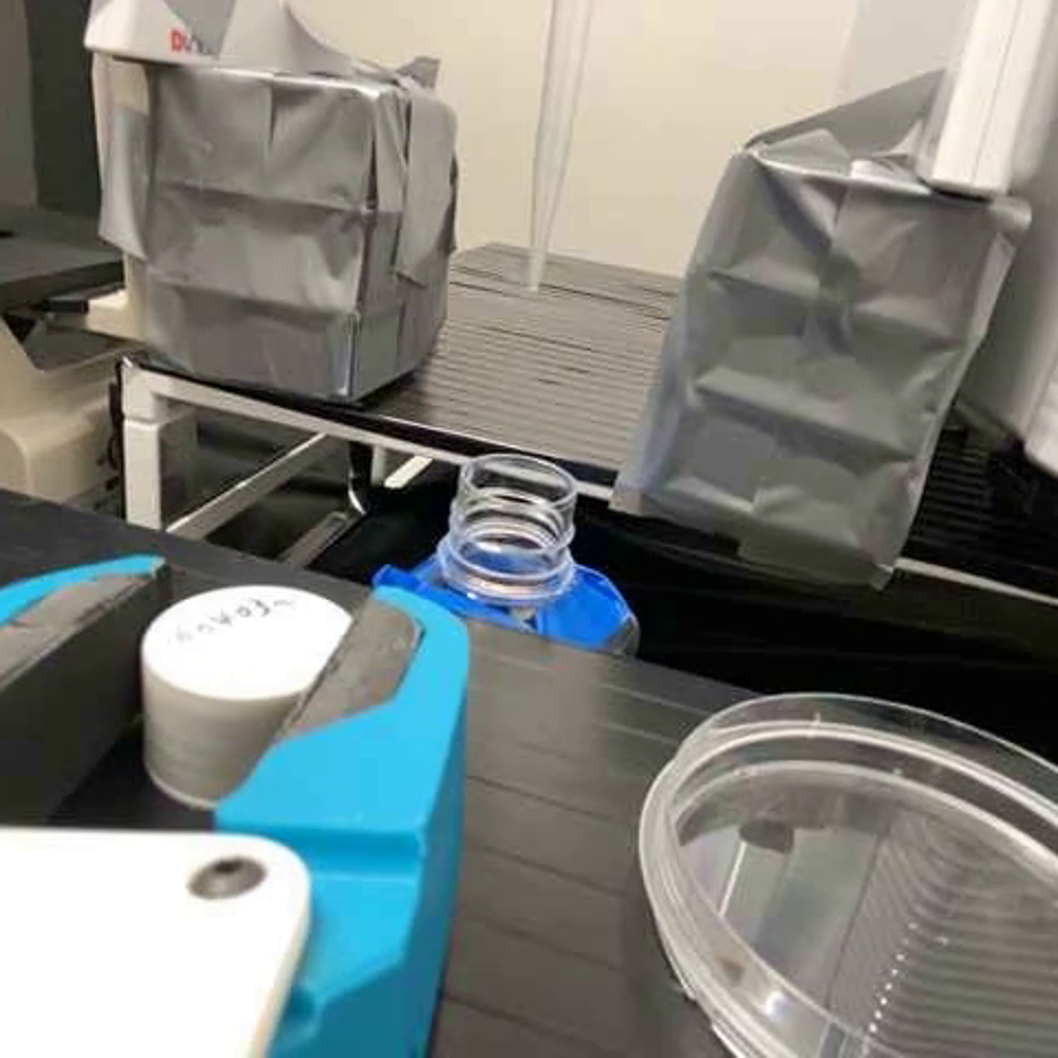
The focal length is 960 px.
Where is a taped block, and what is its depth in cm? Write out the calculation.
Pixel: (276, 221)
Edge pixels: (102, 200), (457, 200)
Size in pixels = 457 - 102 = 355 px
Real size ≈ 14.0 cm
Depth = focal length × real size / size in pixels = 960 × 14.0 / 355 = 37.9 cm
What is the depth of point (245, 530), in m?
0.571
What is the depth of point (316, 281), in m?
0.352
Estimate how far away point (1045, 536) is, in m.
0.349
